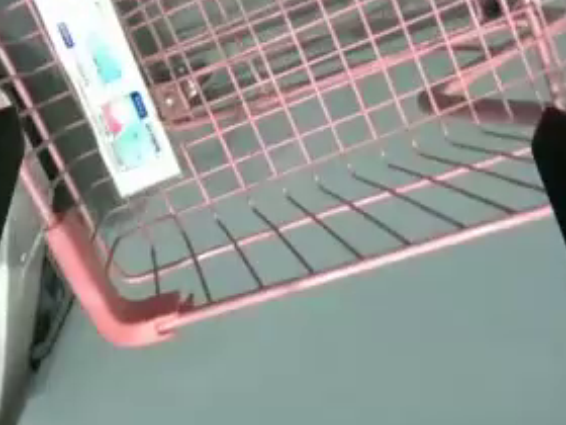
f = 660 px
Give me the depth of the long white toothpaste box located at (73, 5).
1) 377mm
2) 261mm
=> 1
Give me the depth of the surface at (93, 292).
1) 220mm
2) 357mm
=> 2
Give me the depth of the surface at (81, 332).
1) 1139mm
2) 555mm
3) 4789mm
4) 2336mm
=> 1
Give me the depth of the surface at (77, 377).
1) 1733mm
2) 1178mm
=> 2
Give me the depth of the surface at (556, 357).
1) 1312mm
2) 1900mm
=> 1
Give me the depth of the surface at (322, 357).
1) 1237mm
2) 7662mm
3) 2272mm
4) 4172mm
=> 1
